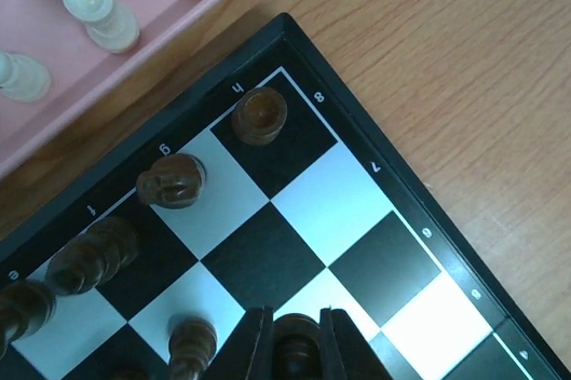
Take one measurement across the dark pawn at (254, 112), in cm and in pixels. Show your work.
True size ≈ 1.3 cm
Edges: (238, 102), (279, 129)
Size in pixels = √((279 - 238)² + (129 - 102)²) = 49 px
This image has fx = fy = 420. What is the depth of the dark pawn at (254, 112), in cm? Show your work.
Depth = focal length · true size / size in pixels = 420 · 1.3 / 49 = 11.1 cm
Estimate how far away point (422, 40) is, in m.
0.167
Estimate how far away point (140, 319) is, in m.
0.142
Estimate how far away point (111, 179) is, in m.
0.138
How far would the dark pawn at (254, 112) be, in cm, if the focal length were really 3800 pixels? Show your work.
Depth = focal length · true size / size in pixels = 3800 · 1.3 / 49 = 100.8 cm
